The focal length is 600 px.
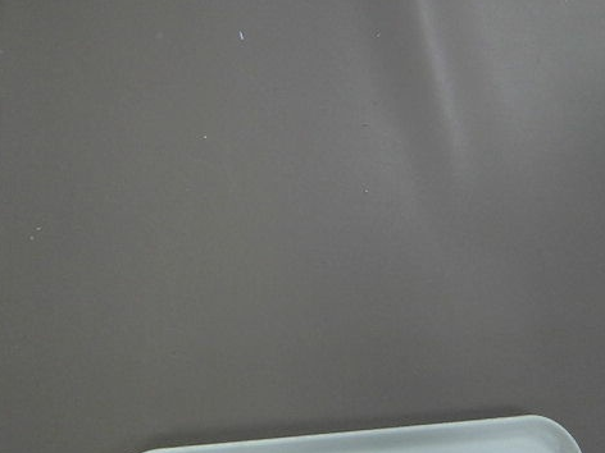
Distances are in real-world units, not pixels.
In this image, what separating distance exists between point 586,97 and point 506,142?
0.325 ft

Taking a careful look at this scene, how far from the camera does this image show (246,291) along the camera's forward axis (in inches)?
15.62

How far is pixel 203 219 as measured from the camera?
16.11 inches

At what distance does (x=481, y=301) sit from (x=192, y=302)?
20.4 cm

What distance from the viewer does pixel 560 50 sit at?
1.736 ft

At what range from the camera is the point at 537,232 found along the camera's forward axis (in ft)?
1.498

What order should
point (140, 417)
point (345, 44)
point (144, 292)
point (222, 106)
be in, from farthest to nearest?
point (345, 44), point (222, 106), point (144, 292), point (140, 417)

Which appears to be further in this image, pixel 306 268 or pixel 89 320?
pixel 306 268

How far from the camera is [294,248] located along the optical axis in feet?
1.358

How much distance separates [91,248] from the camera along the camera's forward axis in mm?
388

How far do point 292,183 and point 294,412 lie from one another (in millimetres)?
159

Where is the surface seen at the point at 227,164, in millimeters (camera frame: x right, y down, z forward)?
(-53, -44, 428)

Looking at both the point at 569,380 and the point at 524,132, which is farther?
the point at 524,132

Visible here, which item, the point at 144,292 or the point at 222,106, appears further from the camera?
the point at 222,106

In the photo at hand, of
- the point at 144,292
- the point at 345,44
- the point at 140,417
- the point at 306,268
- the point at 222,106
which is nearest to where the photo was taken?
the point at 140,417

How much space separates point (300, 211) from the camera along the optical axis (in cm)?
42.5

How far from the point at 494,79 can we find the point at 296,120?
0.180m

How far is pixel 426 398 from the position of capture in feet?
1.290

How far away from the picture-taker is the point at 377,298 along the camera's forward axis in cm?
41.2

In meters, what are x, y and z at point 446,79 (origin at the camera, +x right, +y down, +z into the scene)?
(0.119, -0.122, 0.493)

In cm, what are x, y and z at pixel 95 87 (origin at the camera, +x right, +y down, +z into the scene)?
(-14.7, -9.9, 43.0)

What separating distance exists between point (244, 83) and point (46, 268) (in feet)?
0.633

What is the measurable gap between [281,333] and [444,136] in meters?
0.207
